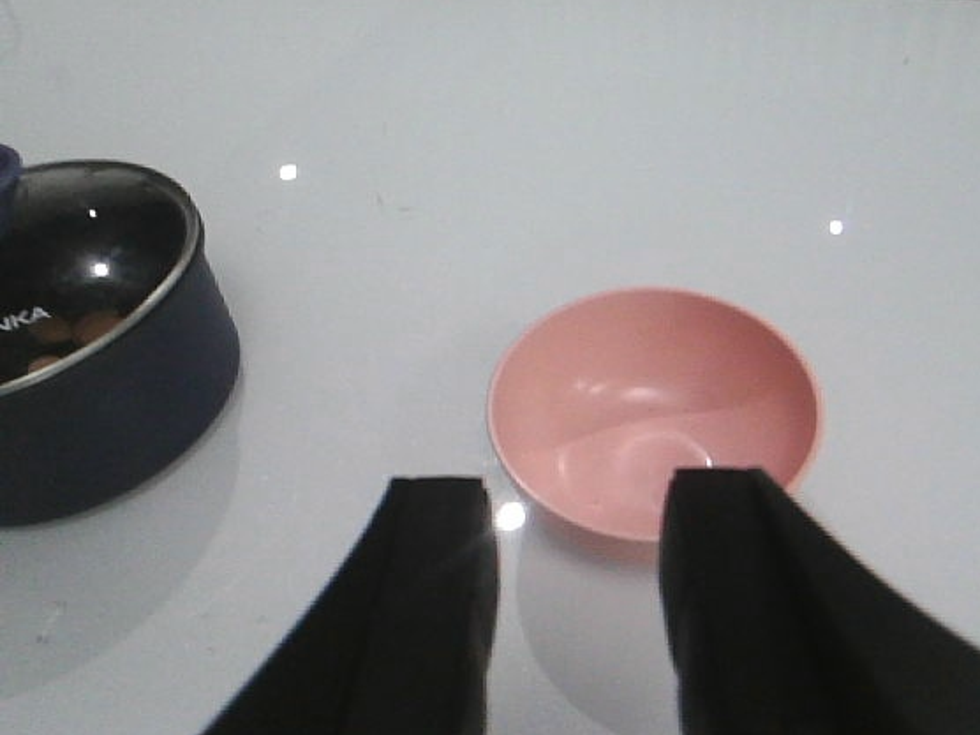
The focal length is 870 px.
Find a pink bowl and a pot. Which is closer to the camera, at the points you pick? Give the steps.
Pink bowl: pixel (637, 385), depth ≈ 40.8 cm
Pot: pixel (118, 341), depth ≈ 35.2 cm
Compare the depths: 35.2 < 40.8
Answer: pot
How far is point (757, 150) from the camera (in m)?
0.589
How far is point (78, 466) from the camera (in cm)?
37.2
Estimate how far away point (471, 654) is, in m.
0.084
